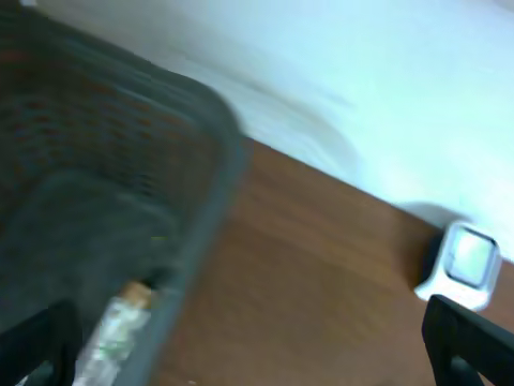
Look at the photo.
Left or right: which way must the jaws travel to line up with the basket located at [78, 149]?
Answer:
left
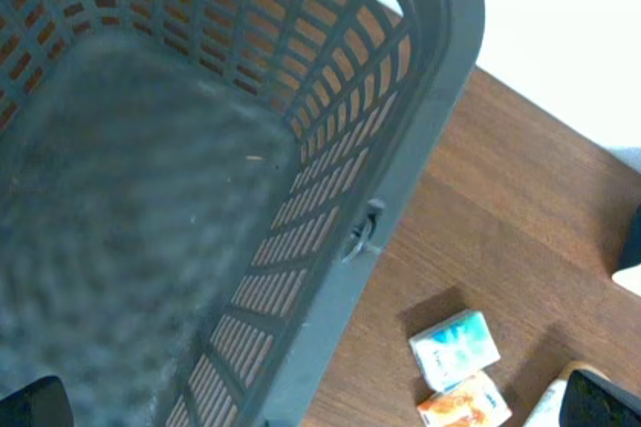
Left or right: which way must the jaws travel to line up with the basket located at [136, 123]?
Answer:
left
